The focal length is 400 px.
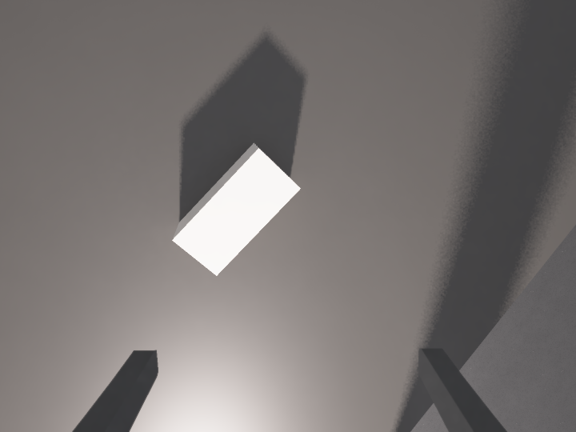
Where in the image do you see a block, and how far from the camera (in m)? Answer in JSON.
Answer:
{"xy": [234, 210], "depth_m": 0.314}

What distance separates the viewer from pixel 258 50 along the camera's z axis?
13.16 inches

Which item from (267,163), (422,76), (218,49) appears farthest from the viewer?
(422,76)

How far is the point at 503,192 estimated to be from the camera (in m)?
0.40

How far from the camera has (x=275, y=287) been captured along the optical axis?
39.2 cm

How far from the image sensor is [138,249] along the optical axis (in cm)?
36.1

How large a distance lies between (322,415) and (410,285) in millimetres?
175

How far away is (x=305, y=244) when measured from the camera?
0.39 metres

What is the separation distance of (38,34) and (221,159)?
16.7 centimetres

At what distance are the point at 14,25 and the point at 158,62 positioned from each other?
0.350 feet

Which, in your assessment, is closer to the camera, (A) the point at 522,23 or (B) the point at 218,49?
(B) the point at 218,49

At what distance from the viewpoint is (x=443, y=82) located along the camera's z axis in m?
0.37

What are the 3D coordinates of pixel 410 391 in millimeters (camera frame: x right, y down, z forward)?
(139, 198, 451)

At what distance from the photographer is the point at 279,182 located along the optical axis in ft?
1.03

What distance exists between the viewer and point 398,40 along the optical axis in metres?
0.35

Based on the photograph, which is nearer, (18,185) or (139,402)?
(139,402)

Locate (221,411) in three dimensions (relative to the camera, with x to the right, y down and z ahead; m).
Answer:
(-0.070, 0.205, 0.419)

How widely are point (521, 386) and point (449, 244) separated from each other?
3.913 feet
